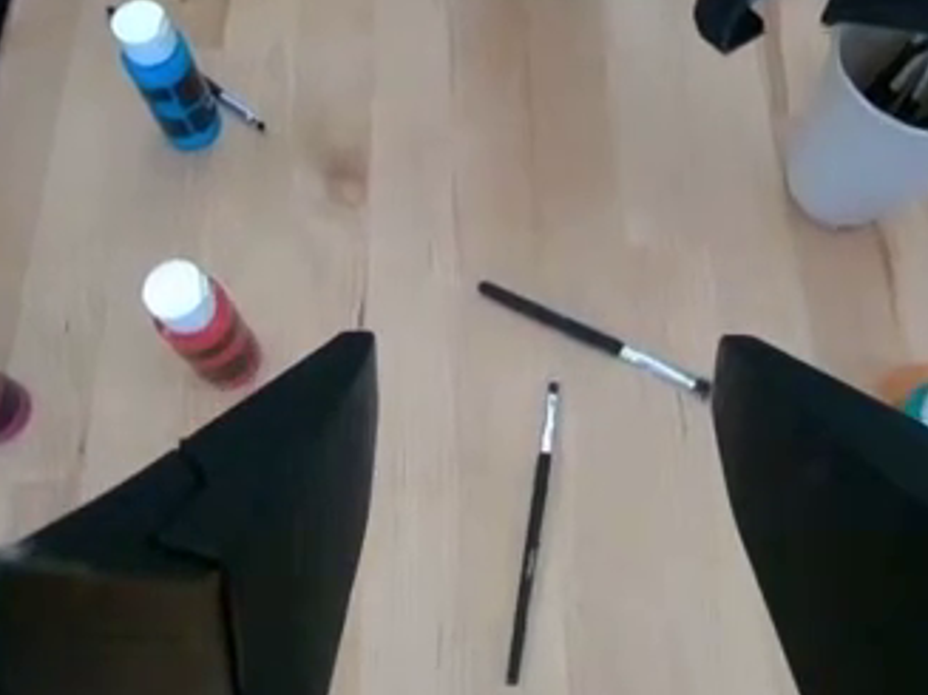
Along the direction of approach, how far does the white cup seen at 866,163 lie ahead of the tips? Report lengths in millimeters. I'd say 325 mm.
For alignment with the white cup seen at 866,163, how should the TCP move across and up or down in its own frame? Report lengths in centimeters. Go 17.9 cm to the right and 7.5 cm down.
